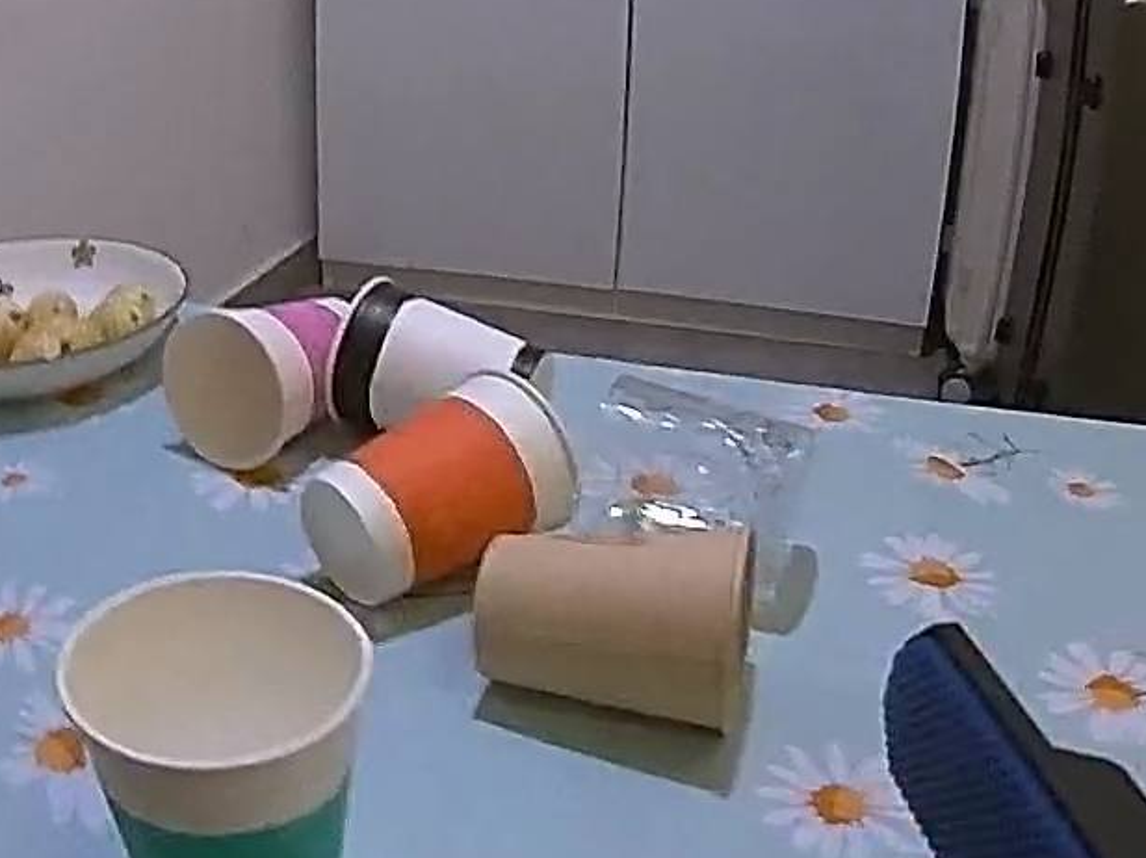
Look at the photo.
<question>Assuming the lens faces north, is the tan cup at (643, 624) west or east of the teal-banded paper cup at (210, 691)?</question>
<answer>east</answer>
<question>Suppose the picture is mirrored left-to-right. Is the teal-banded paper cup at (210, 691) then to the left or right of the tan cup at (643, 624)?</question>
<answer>right</answer>
